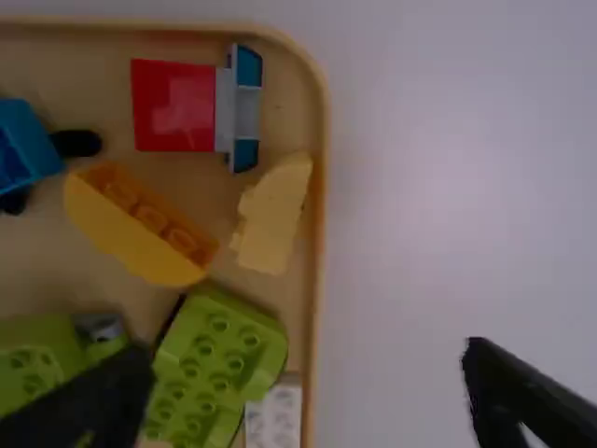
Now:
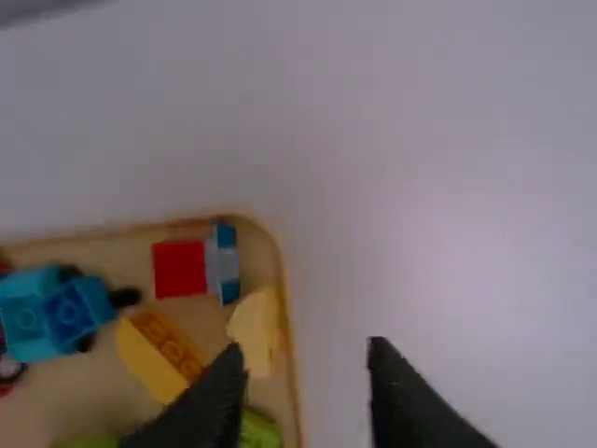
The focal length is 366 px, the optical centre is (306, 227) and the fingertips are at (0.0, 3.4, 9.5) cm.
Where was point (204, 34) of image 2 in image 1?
out of view
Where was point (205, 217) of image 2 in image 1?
[210, 33]
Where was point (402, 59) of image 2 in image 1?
out of view
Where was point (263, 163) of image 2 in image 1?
out of view
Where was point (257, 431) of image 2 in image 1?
[266, 332]
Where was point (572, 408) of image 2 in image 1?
out of view
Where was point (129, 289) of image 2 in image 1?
[85, 132]
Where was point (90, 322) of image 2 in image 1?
[23, 171]
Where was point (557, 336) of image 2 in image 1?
out of view
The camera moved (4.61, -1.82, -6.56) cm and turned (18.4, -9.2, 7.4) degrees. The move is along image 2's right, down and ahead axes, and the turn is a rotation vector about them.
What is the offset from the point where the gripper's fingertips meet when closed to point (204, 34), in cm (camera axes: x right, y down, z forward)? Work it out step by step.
In image 1: out of view, so can't triangulate
Depth: about 23.5 cm
Right of the camera: about -6.6 cm
Down from the camera: about -12.6 cm
Offset = (right, down, depth) - fingertips = (-6.6, -12.6, 23.5) - (0.0, 3.4, 9.5) = (-6.6, -16.0, 14.0) cm
Between the fingers? no
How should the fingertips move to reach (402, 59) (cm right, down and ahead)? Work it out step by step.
In image 1: out of view, so can't triangulate
Depth: about 21.7 cm
Right of the camera = (x - centre x) * depth / focal length = (402 - 306) * 21.7 / 366 = 5.7 cm
Down from the camera = (y - centre y) * depth / focal length = (59 - 227) * 21.7 / 366 = -10.0 cm
Offset = (right, down, depth) - fingertips = (5.7, -10.0, 21.7) - (0.0, 3.4, 9.5) = (5.7, -13.4, 12.2) cm
Between the fingers? no
